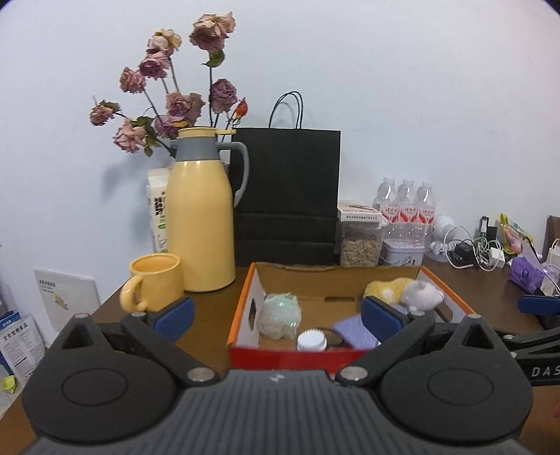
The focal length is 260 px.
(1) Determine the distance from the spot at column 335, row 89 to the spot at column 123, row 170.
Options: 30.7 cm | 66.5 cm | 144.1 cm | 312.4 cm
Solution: 66.5 cm
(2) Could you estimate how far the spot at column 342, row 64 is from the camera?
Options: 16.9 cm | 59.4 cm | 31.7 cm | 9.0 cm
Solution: 59.4 cm
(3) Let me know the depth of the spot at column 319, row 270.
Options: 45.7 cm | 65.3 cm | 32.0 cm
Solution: 45.7 cm
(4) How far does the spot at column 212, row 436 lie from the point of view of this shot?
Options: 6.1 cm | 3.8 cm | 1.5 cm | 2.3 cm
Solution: 3.8 cm
